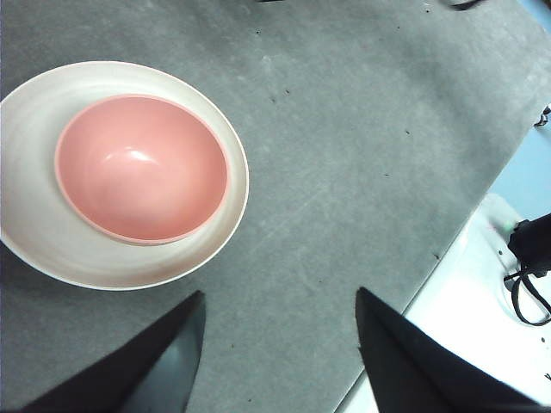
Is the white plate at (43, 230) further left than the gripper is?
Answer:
yes
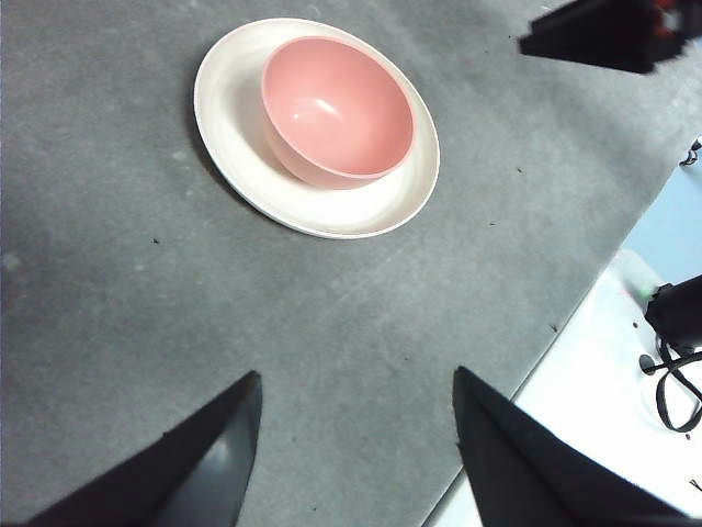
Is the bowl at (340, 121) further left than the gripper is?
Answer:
yes
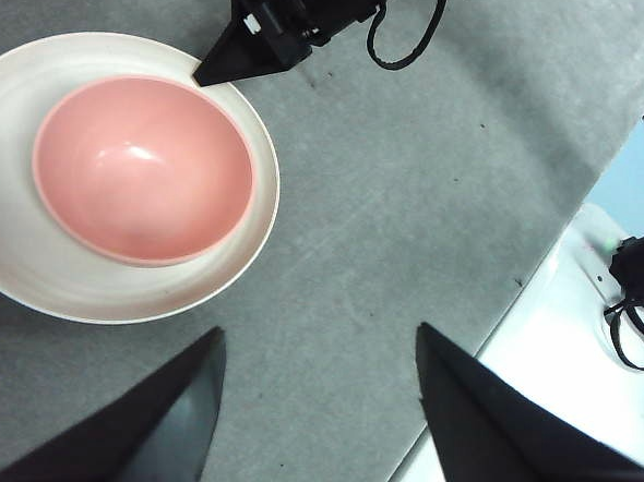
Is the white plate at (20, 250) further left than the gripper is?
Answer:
yes
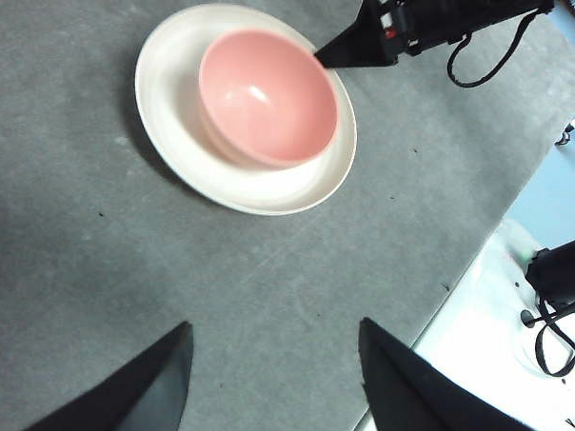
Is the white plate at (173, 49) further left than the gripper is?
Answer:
yes
